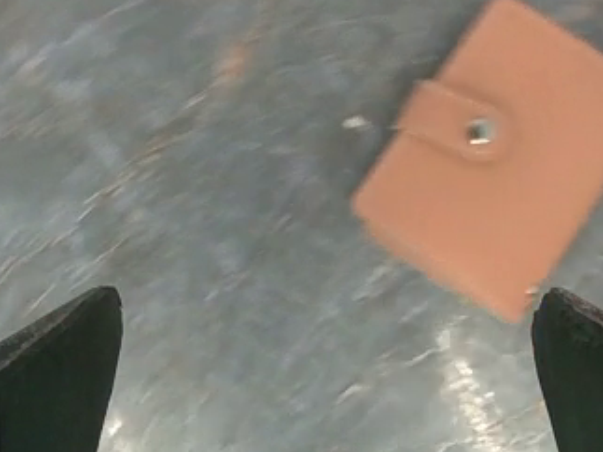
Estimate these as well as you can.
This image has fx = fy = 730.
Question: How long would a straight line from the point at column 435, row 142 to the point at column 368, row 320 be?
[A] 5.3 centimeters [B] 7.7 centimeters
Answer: B

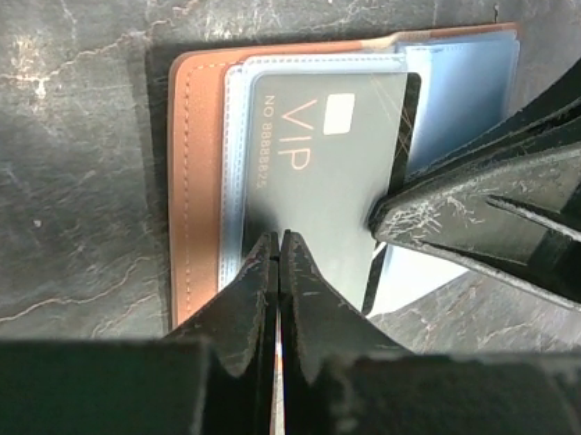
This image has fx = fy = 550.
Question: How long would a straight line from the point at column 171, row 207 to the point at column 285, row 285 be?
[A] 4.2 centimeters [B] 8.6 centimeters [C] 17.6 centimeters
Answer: A

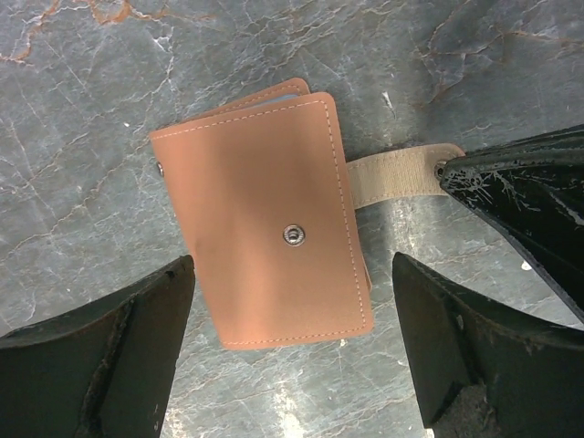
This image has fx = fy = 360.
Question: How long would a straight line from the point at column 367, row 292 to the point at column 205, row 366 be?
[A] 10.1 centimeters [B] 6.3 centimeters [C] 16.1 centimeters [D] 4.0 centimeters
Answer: A

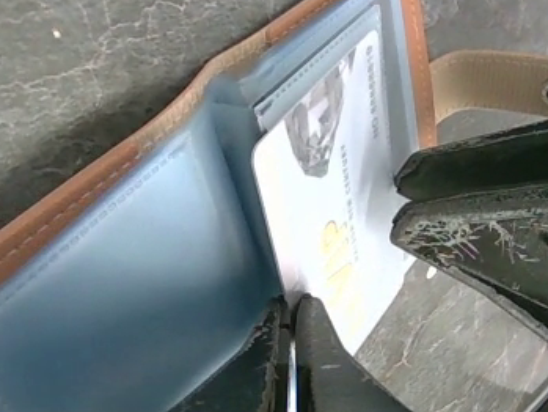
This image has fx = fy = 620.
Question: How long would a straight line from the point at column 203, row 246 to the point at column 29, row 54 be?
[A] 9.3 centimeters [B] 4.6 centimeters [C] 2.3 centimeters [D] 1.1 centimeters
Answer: B

